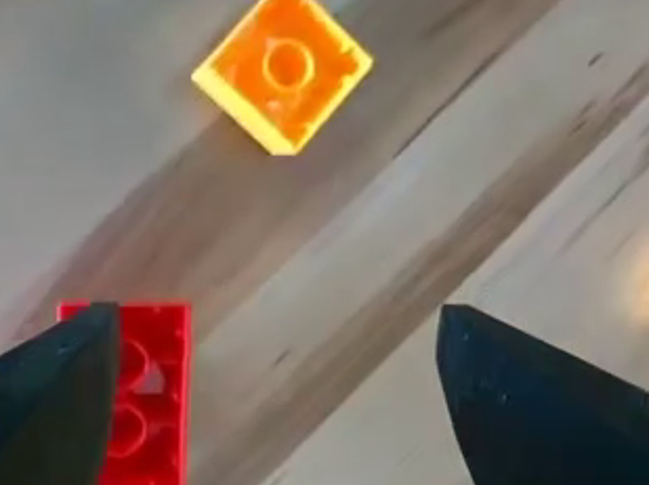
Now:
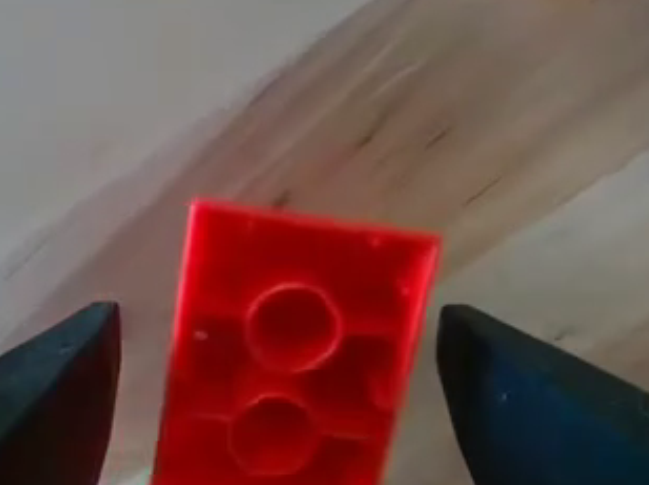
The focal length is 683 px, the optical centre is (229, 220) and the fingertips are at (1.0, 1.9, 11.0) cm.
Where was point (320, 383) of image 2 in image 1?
[144, 396]
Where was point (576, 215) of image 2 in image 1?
[277, 283]
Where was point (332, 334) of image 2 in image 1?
[144, 367]
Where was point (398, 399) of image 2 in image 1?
[184, 401]
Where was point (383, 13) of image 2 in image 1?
[152, 186]
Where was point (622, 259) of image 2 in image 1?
[308, 303]
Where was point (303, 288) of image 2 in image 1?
[126, 342]
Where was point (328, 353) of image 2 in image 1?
[142, 378]
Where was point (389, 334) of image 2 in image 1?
[177, 362]
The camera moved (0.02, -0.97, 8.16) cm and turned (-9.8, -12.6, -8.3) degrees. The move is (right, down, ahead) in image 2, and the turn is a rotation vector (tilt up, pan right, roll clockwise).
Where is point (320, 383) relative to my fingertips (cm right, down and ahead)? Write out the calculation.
Match in image 1: (144, 396)
Lens distortion: small
Without the rotation = (144, 396) rotated by (9.8, 12.6, 8.3) degrees = (280, 272)
Parallax in y = 272 - 383 = -111 px
Pixels from centre = 272 - 220 = 52 px
Depth = (focal length · move down - pixels from centre · move ahead) / parallax = (683 · (-0.97) - 52 · 8.16) / (-111) = (-662.51 - 424.32) / (-111) = -1086.83 / (-111) = 9.8 cm
Right of the camera = (x - centre x) · depth / focal length = (320 - 229) · 9.8 / 683 = 1.3 cm
Down from the camera = (y - centre y) · depth / focal length = (383 - 220) · 9.8 / 683 = 2.3 cm
Offset = (right, down, depth) - fingertips = (1.3, 2.3, 9.8) - (1.0, 1.9, 11.0) = (0.3, 0.4, -1.2) cm
Is that point where the fingertips would close? yes
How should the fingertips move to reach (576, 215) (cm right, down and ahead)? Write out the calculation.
Match in image 1: (277, 283)
Lens distortion: small
Without the rotation = (277, 283) rotated by (9.8, 12.6, 8.3) degrees = (431, 184)
Parallax in x = 431 - 576 = -145 px
Pixels from centre = 431 - 229 = 202 px
Depth = (focal length · move right - pixels from centre · move ahead) / parallax = (683 · 0.02 - 202 · 8.16) / (-145) = (13.66 - 1648.32) / (-145) = -1634.66 / (-145) = 11.3 cm
Right of the camera = (x - centre x) · depth / focal length = (576 - 229) · 11.3 / 683 = 5.7 cm
Down from the camera = (y - centre y) · depth / focal length = (215 - 220) · 11.3 / 683 = -0.1 cm
Offset = (right, down, depth) - fingertips = (5.7, -0.1, 11.3) - (1.0, 1.9, 11.0) = (4.7, -2.0, 0.3) cm
Is that point where the fingertips would close? maybe
